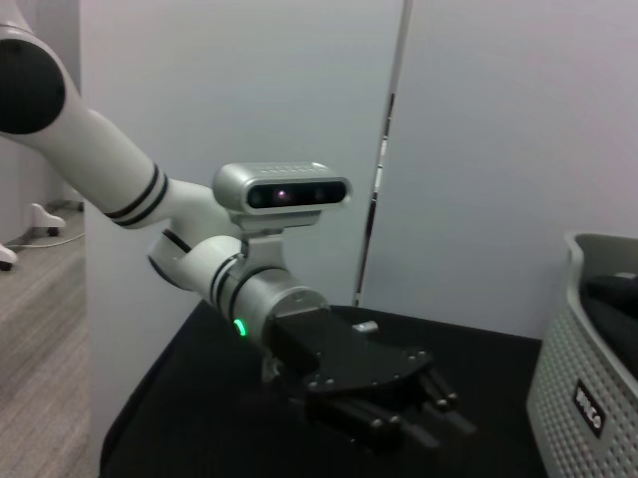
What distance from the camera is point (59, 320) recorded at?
1.86 m

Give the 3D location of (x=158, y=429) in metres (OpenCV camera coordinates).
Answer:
(-0.146, 0.165, 0.531)

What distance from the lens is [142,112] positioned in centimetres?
72.6

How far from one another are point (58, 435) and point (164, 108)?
0.99m

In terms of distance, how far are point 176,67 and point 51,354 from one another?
126.0 cm

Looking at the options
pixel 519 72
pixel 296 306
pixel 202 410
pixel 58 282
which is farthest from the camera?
pixel 58 282

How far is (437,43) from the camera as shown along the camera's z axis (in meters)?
0.66

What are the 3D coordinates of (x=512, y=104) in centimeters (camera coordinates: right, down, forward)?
(20.7, -15.2, 67.4)

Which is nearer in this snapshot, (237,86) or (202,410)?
(202,410)

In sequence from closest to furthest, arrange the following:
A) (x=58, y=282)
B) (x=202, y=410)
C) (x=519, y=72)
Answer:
(x=202, y=410) < (x=519, y=72) < (x=58, y=282)

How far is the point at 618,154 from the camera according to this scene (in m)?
0.69

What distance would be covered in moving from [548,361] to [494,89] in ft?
0.99

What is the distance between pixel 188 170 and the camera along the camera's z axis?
0.74 m

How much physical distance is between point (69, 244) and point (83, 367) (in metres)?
0.87

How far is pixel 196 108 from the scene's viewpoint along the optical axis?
0.71m

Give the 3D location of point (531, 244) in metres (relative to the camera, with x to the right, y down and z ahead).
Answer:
(0.248, 0.005, 0.731)

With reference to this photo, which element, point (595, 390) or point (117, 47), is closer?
point (595, 390)

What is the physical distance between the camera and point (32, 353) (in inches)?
66.09

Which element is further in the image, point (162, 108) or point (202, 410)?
point (162, 108)

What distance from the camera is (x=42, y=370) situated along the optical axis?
160.7cm

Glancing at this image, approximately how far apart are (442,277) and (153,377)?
0.36 meters

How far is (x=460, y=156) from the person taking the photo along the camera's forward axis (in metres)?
0.70

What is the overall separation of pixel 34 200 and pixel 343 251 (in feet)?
6.79
